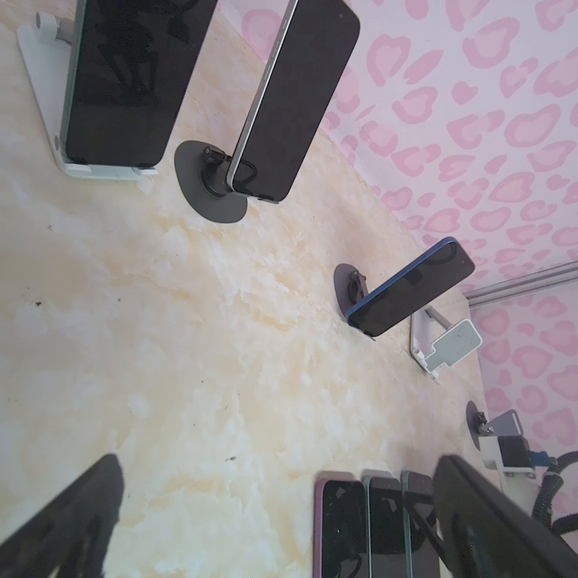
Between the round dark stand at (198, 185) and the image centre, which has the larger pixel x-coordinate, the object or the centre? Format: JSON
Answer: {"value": "the centre"}
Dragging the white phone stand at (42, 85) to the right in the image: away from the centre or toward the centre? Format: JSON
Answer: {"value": "toward the centre"}
